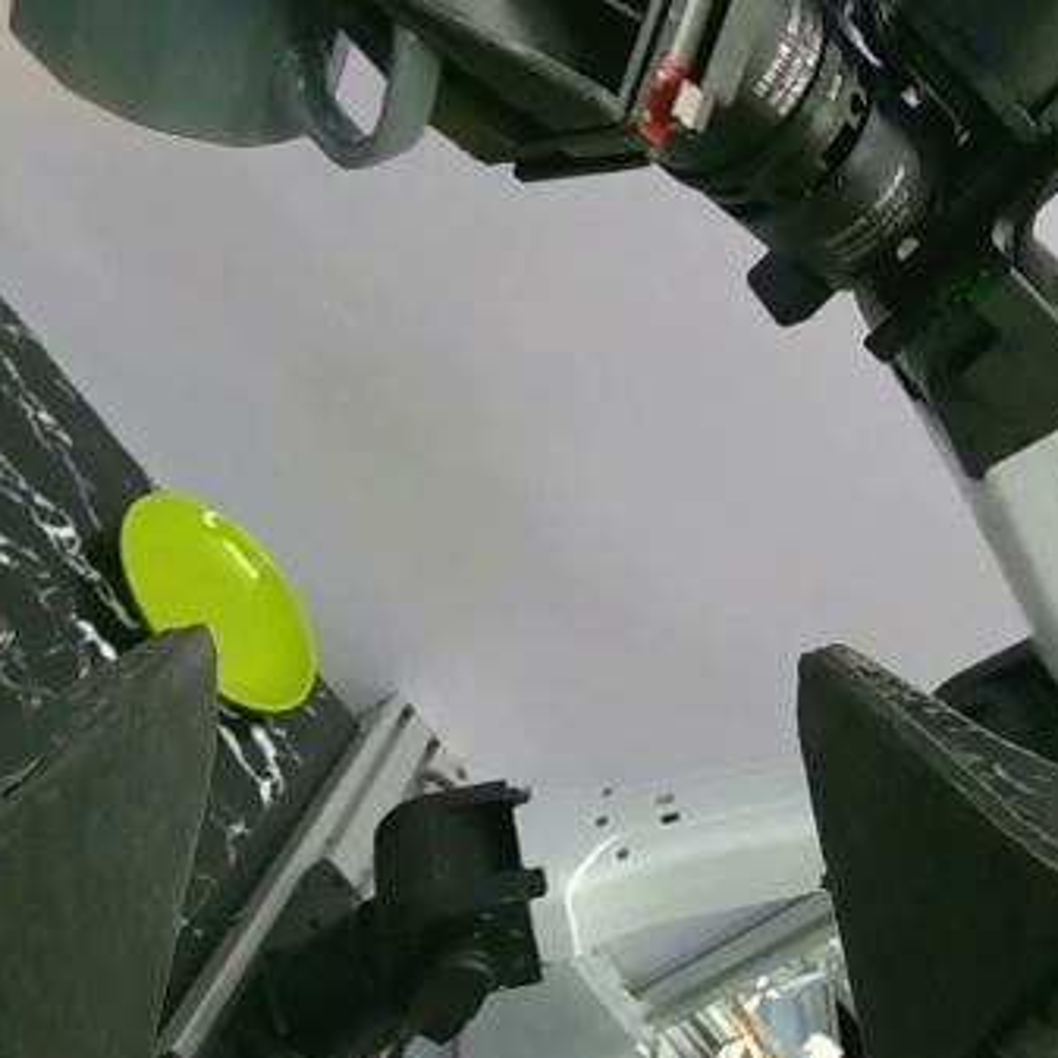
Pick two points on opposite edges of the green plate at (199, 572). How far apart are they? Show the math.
Real span ≈ 14.8 cm
Edges: (130, 514), (309, 686)
Span in the image = √((309 − 130)² + (686 − 514)²) = 248 px
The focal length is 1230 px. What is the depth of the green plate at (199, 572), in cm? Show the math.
Depth = focal length × real span ÷ span in the image = 1230 × 14.8 ÷ 248 = 73.4 cm
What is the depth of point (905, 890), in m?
0.110
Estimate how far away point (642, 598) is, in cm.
83.2
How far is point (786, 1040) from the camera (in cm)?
105.6
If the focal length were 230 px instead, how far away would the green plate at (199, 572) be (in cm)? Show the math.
Depth = focal length × real span ÷ span in the image = 230 × 14.8 ÷ 248 = 13.7 cm
